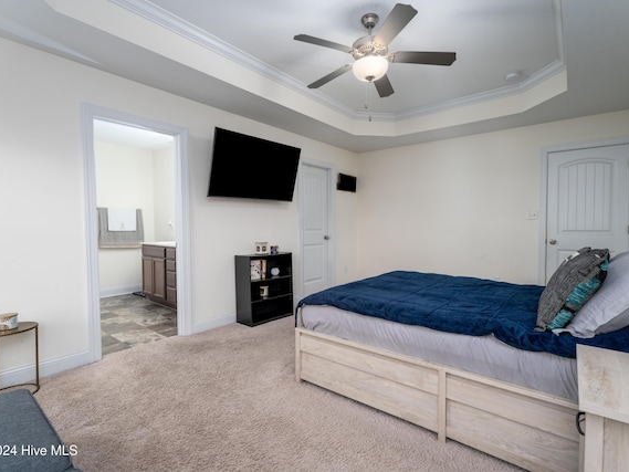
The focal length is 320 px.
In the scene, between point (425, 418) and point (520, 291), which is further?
point (520, 291)

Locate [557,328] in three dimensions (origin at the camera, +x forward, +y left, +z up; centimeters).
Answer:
(146, -117, -44)

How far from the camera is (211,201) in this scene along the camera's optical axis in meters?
3.61

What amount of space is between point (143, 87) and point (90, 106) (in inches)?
20.2

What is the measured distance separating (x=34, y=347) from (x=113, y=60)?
90.0 inches

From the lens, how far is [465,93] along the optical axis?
364 cm

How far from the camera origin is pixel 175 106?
3.27 m

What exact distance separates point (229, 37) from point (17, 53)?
1.49 m

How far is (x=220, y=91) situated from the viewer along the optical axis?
3.11m

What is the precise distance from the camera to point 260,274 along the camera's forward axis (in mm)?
3830

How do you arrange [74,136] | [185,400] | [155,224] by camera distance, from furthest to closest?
[155,224], [74,136], [185,400]

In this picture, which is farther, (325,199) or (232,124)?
(325,199)

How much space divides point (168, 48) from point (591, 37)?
3.03 metres

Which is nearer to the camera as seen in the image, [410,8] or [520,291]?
[410,8]

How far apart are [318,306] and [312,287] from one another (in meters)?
2.60

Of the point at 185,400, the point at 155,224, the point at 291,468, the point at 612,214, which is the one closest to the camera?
the point at 291,468

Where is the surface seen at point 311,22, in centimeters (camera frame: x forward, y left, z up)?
(248, 2, 166)

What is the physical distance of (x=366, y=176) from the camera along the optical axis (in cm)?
544

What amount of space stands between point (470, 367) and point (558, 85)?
9.74ft

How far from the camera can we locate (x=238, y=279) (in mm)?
3821

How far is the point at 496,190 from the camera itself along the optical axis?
4137 mm

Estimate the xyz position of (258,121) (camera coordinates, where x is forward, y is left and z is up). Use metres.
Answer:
(3.95, 0.68, 1.42)

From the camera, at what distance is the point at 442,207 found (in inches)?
181
